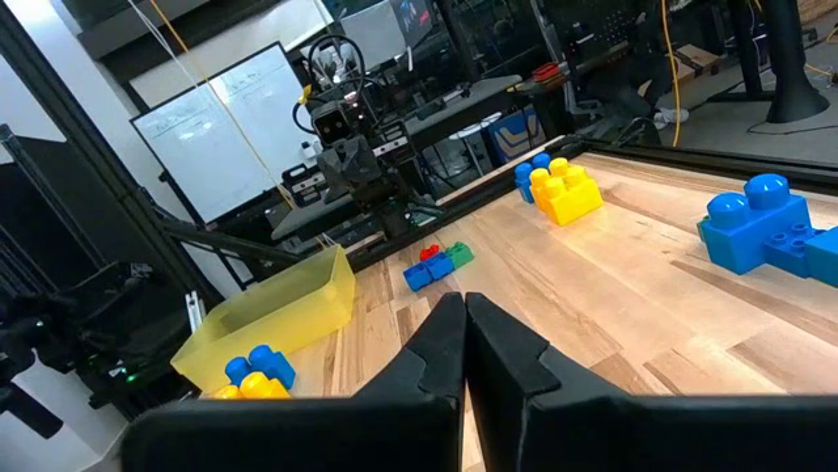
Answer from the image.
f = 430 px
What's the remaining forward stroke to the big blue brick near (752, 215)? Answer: ~209mm
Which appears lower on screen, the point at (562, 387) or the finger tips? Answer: the point at (562, 387)
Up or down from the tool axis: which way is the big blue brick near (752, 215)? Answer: down
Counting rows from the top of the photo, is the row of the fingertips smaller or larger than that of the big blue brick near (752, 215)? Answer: larger
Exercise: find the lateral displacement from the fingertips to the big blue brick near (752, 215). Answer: right 234mm
